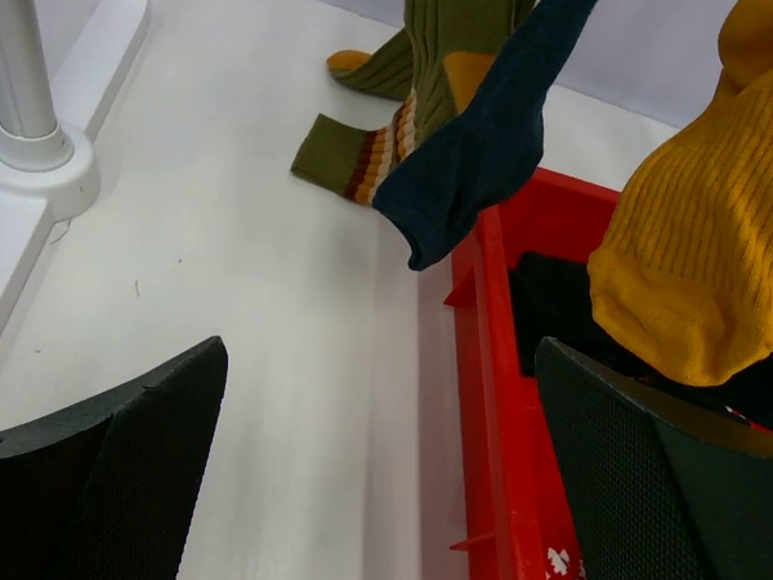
> If the navy sock at (483, 155) were exchanged with the mustard-yellow sock at (695, 267), would the navy sock at (483, 155) have to travel leftward in the camera's view?
no
> If the navy sock at (483, 155) drifted to the right in the image and the mustard-yellow sock at (695, 267) didn't move, would the two get closer horizontally?
yes
